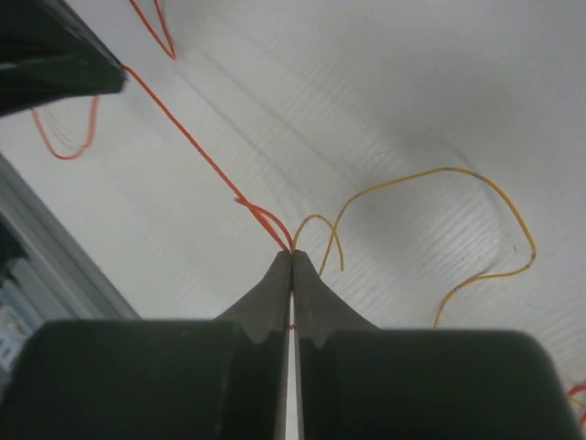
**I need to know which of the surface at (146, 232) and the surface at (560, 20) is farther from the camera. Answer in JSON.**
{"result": "surface at (146, 232)"}

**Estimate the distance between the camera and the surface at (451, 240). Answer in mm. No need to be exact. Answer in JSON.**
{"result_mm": 198}

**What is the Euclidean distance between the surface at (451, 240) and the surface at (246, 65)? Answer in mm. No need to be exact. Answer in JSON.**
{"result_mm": 155}

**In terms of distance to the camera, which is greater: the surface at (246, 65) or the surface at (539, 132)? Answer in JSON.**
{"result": "surface at (246, 65)"}

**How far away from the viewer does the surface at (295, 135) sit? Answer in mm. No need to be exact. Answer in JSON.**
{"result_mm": 213}

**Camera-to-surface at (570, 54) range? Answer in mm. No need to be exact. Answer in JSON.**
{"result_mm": 173}

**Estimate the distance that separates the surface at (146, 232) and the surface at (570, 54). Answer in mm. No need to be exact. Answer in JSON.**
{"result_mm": 266}

